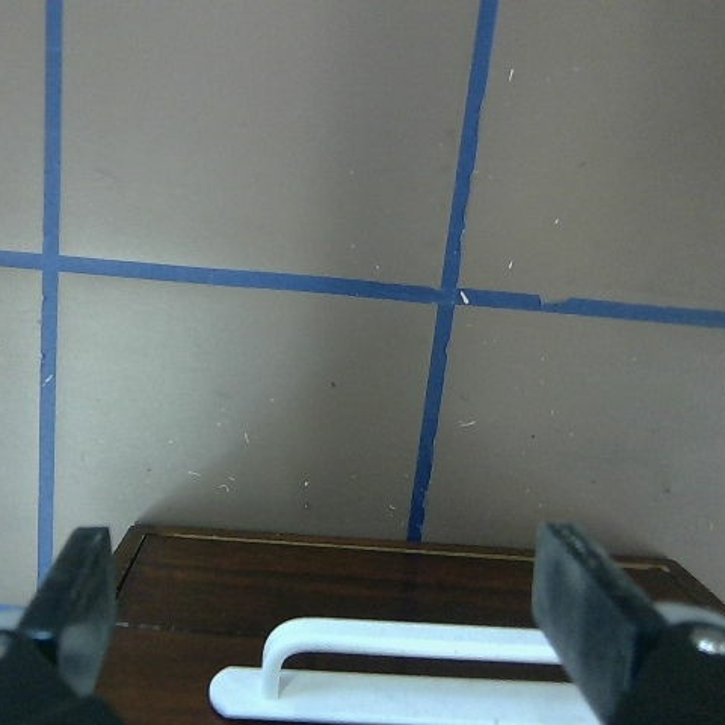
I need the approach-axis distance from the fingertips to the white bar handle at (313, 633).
Approximately 110 mm
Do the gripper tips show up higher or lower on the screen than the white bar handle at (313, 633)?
Higher
